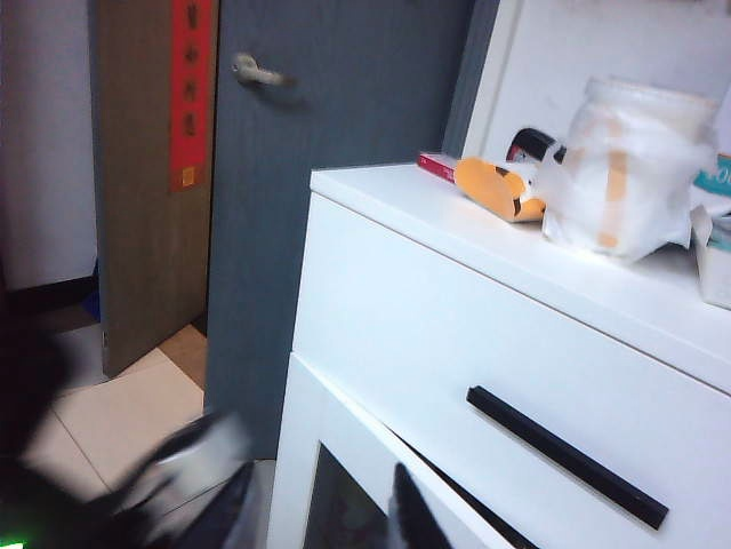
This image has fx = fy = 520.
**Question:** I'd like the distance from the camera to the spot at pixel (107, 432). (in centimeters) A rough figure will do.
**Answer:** 146 cm

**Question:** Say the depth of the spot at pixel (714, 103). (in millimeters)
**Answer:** 347 mm

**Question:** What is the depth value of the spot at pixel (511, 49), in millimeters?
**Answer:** 1020 mm

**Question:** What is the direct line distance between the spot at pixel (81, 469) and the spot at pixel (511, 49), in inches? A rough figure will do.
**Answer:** 56 in

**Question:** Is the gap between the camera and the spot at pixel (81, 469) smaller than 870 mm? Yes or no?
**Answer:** no

